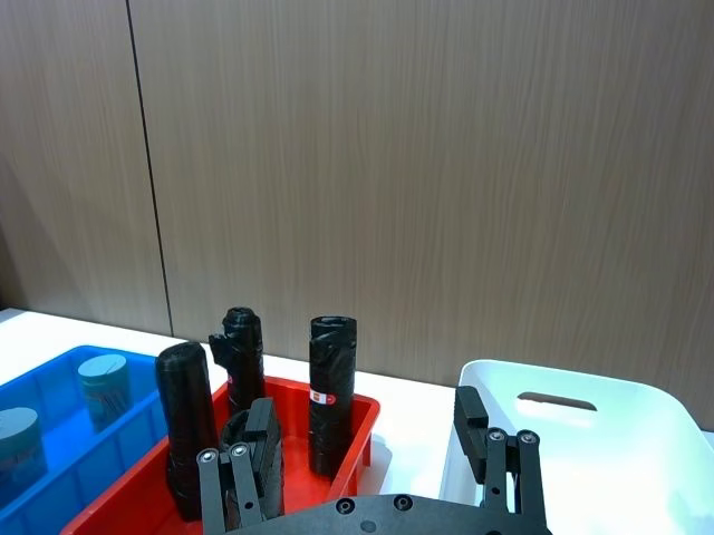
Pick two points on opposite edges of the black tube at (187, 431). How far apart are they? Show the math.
Actual span ≈ 3.9 cm
Endpoints: (167, 433), (215, 429)
Apparent span = sqrt((215 - 167)^2 + (433 - 429)^2) = 48 px
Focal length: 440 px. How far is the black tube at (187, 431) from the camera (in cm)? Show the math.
Depth = focal length * actual span / apparent span = 440 * 3.9 / 48 = 35.8 cm
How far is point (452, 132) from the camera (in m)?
0.52
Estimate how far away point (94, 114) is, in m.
0.66
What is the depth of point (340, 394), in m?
0.43
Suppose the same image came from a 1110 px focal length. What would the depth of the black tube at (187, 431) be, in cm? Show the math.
Depth = focal length * actual span / apparent span = 1110 * 3.9 / 48 = 90.2 cm
